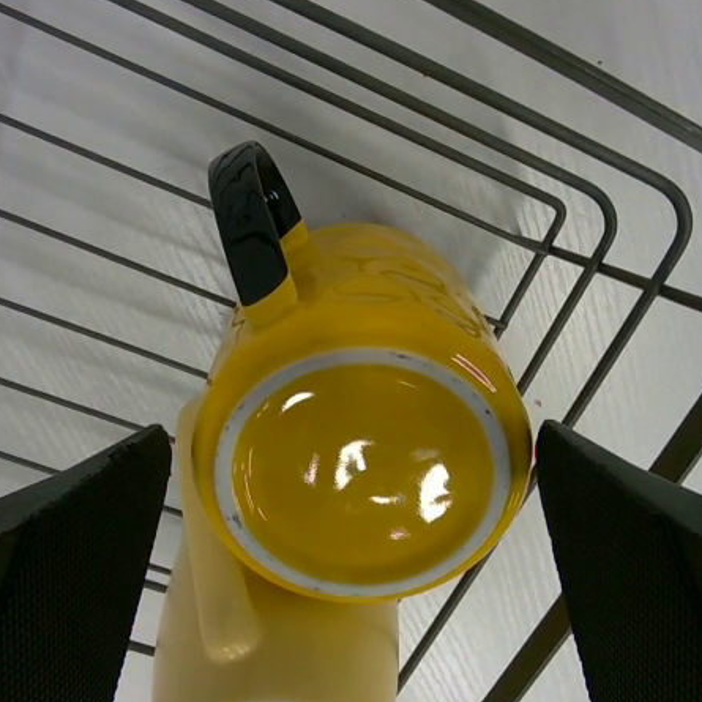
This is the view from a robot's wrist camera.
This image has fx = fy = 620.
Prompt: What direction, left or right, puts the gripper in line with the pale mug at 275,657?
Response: left

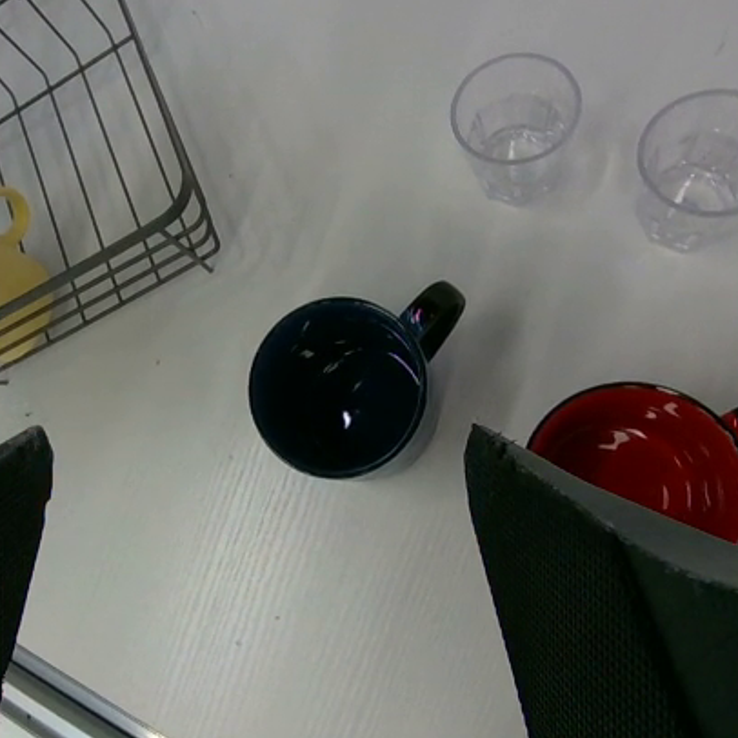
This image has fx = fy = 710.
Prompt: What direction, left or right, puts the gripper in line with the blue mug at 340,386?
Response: right

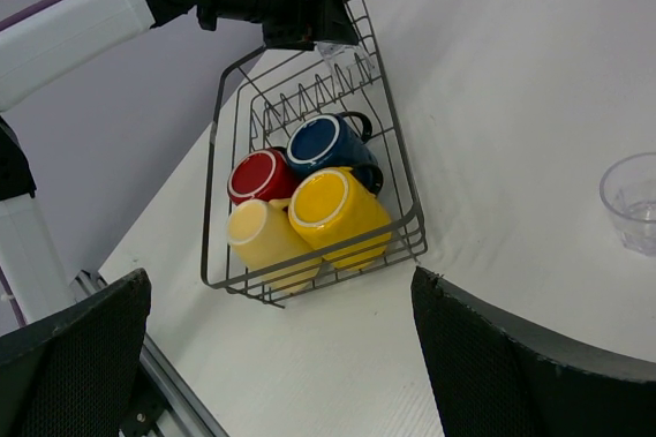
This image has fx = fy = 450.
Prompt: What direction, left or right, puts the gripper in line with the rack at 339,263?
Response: right

